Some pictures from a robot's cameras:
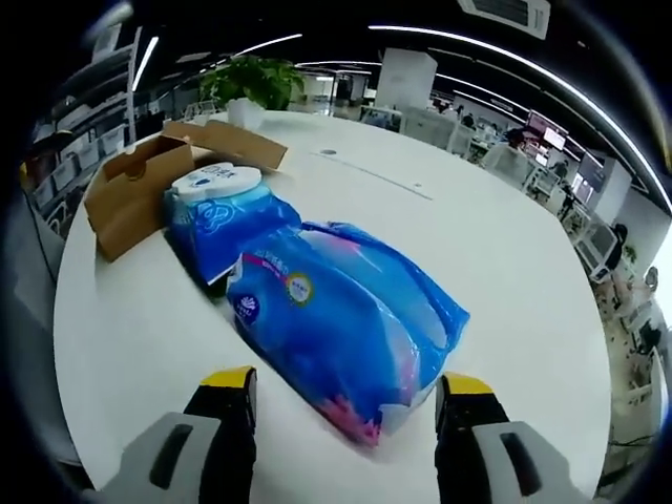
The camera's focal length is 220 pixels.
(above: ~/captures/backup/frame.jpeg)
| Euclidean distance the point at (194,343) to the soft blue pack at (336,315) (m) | 0.111 |
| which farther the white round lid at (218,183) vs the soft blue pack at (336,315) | white round lid |
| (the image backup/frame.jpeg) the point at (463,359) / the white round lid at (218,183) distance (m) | 0.237 |
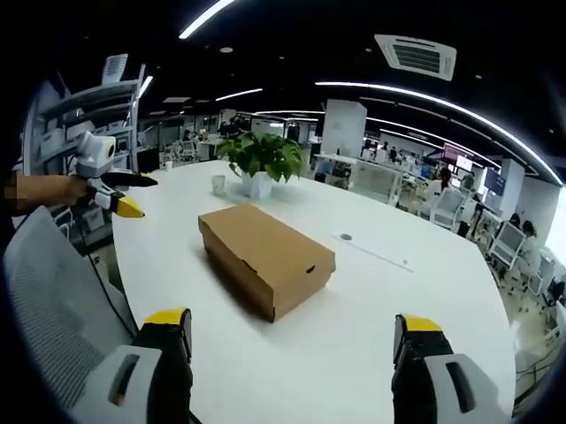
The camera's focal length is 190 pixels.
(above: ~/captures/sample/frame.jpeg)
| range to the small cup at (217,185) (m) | 0.820 |
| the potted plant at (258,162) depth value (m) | 0.679 |
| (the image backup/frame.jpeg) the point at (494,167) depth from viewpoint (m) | 1.692 |
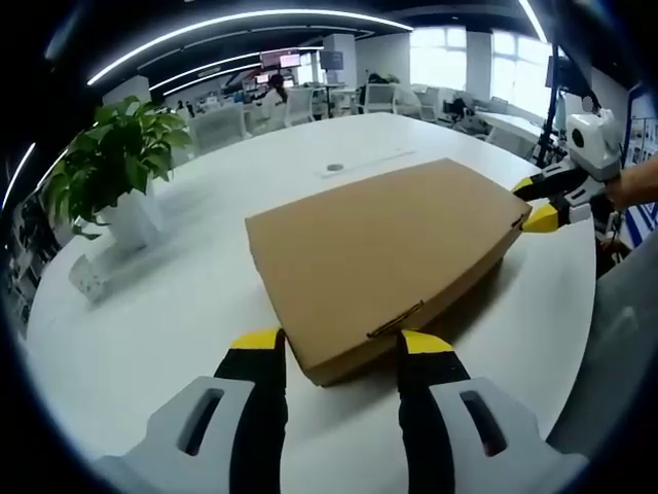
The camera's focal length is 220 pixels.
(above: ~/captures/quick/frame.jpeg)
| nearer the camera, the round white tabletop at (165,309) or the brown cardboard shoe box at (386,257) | brown cardboard shoe box |
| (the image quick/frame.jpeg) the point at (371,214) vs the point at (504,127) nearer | point at (371,214) |
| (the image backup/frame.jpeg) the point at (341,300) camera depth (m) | 0.102 |
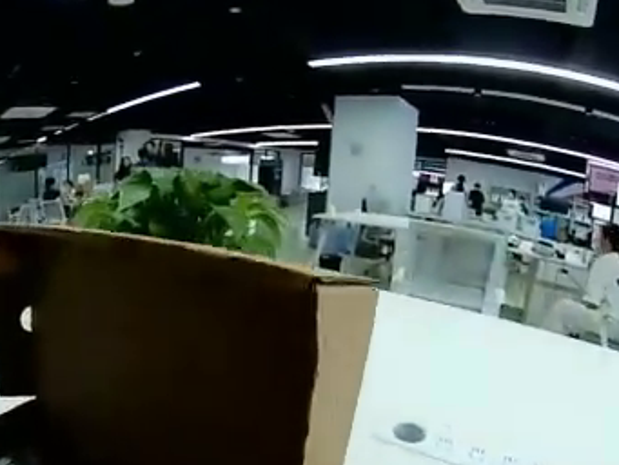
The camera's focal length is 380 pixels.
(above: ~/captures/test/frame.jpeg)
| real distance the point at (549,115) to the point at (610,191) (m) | 2.998 |
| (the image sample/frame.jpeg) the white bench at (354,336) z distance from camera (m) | 0.276 |
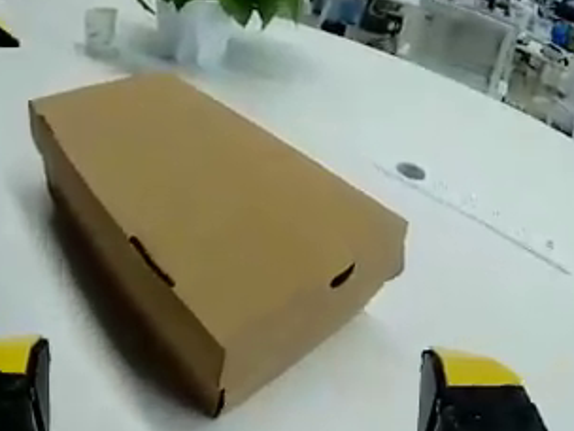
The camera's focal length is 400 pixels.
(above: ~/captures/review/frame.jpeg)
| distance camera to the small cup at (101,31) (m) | 0.647 |
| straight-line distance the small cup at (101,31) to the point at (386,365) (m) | 0.733 |
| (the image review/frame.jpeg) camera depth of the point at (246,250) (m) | 0.204 |
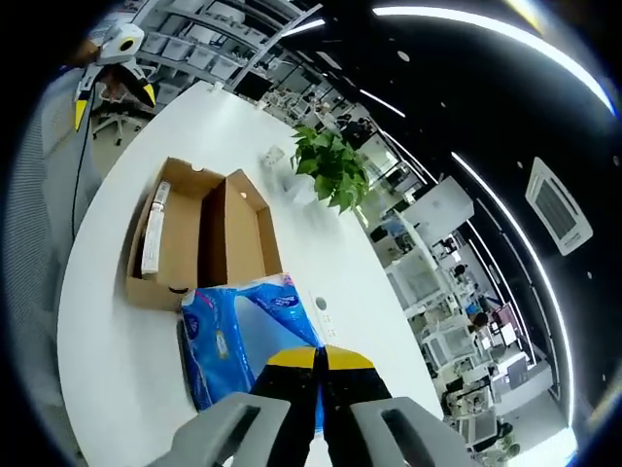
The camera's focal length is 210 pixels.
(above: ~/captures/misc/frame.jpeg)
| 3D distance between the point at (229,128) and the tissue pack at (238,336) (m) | 0.985 |
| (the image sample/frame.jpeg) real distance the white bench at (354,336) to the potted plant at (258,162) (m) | 0.643 |
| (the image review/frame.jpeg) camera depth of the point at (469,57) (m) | 1.630 |
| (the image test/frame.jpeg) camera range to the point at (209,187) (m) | 0.626 |
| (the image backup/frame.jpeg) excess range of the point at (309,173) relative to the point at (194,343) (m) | 0.220 |
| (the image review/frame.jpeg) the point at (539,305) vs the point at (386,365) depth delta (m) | 0.070 |
